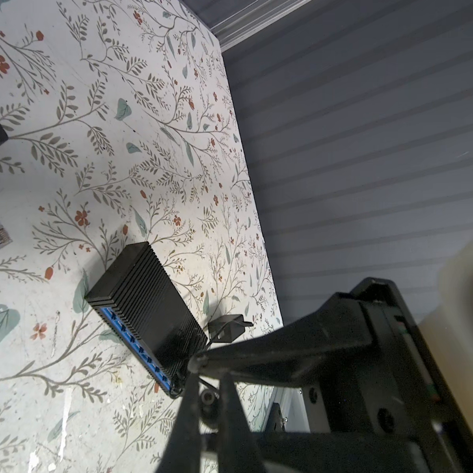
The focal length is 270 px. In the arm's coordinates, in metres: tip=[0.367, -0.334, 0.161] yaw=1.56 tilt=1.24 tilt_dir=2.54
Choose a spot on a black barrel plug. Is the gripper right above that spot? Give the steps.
Black barrel plug: pixel (208, 398)
Going straight down, the gripper lands at: (4, 382)
Gap right in the image: about -0.004 m
Gap up in the image: about -0.001 m
Image right, in the arm's axes = (cos(yaw), sin(yaw)) = (cos(1.56), sin(1.56)) = (0.011, 1.000)
Image up, in the arm's axes = (-sin(yaw), cos(yaw)) = (-1.000, 0.011)
Move = gap right * image right + gap up * image up = -0.004 * (0.011, 1.000) + (-0.001) * (-1.000, 0.011) = (0.001, -0.004) m
Target = tip + move = (0.367, -0.334) + (0.001, -0.004) = (0.368, -0.338) m
Length of the move = sqrt(0.001^2 + (-0.004)^2) = 0.004 m
Lined up (within 0.02 m)? 0.004 < 0.02, so yes
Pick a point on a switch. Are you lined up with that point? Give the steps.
Switch: pixel (146, 302)
Going straight down, the gripper lands at: (4, 382)
Gap right in the image: about 0.086 m
Gap up in the image: about 0.057 m
Image right, in the arm's axes = (cos(yaw), sin(yaw)) = (cos(1.56), sin(1.56)) = (0.011, 1.000)
Image up, in the arm's axes = (-sin(yaw), cos(yaw)) = (-1.000, 0.011)
Move = gap right * image right + gap up * image up = 0.086 * (0.011, 1.000) + 0.057 * (-1.000, 0.011) = (-0.056, 0.087) m
Target = tip + move = (0.367, -0.334) + (-0.056, 0.087) = (0.311, -0.247) m
Length of the move = sqrt((-0.056)^2 + 0.087^2) = 0.103 m
Lined up (within 0.02 m)? 0.103 >= 0.02, so no
